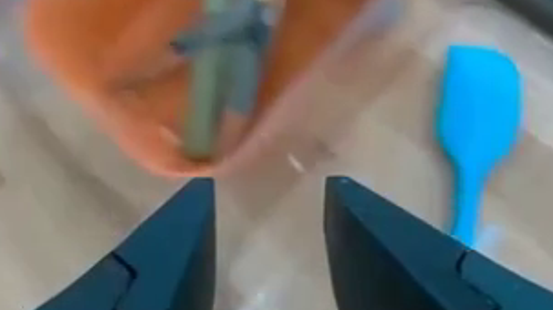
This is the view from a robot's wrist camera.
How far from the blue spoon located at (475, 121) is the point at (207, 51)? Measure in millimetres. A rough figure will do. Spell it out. One hundred forty-five millimetres
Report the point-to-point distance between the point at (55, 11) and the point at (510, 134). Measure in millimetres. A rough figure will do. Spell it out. Two hundred forty-two millimetres
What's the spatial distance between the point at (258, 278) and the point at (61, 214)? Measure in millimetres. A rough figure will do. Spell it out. One hundred twenty-three millimetres
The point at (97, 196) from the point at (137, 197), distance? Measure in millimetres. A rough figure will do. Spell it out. Twenty-five millimetres
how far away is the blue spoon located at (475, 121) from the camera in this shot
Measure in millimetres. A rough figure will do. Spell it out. Three hundred sixteen millimetres
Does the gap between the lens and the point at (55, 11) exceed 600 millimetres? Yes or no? No
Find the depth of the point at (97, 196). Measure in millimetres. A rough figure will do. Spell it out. Three hundred forty-seven millimetres
